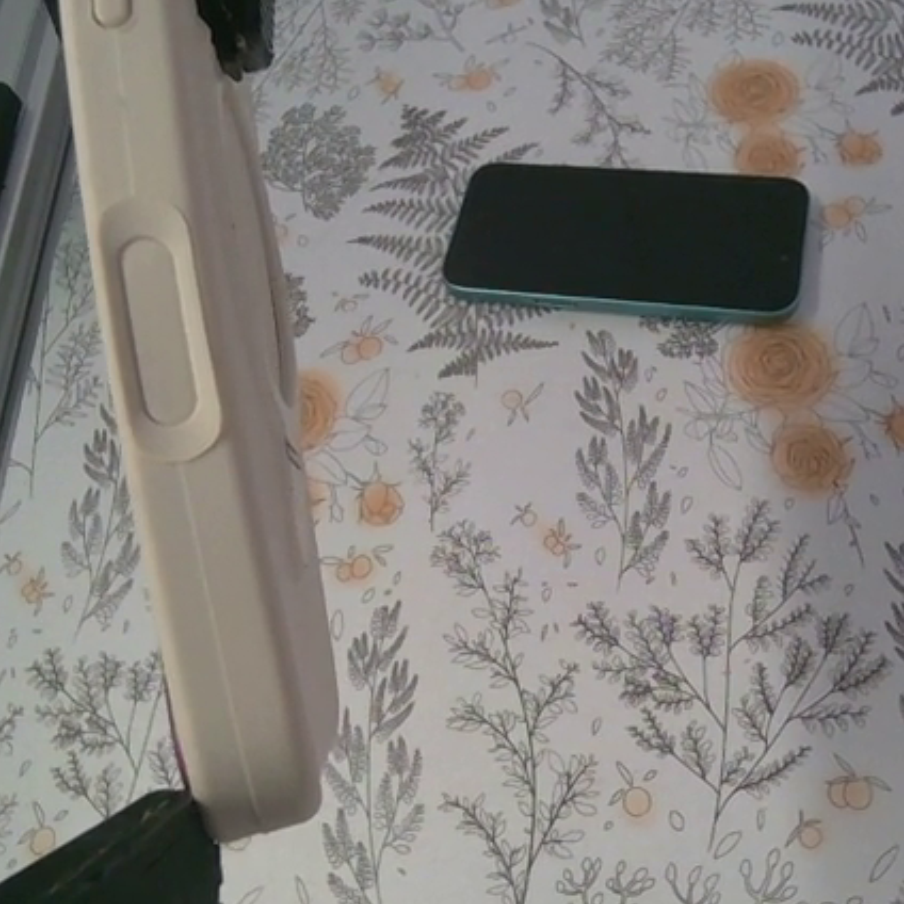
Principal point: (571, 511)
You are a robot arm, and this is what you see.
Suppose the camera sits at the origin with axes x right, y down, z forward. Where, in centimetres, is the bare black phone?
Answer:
(2.3, -11.3, 37.8)
